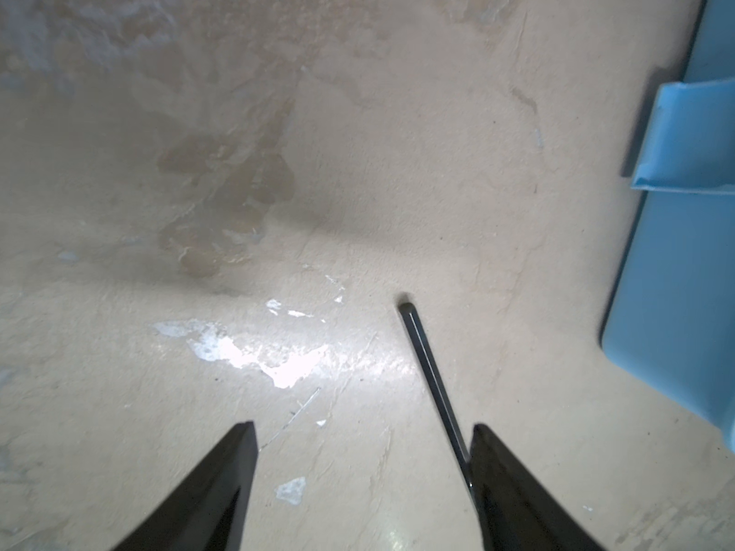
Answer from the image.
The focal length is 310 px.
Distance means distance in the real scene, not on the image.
distance from the spot at pixel x=344, y=360 to the spot at pixel x=489, y=455 is roughly 8.6 cm
In the real scene, the spot at pixel x=310, y=278 and the spot at pixel x=60, y=365 are separated by 10.3 cm, point to point.
Between the spot at pixel x=489, y=455 and the spot at pixel x=207, y=63, the one lying at greater depth is the spot at pixel x=207, y=63.
The range from the camera to the spot at pixel x=0, y=391 is 11.7 cm.
From the camera's viewpoint, the farther of the spot at pixel x=607, y=177 and the spot at pixel x=310, y=278 is the spot at pixel x=607, y=177.
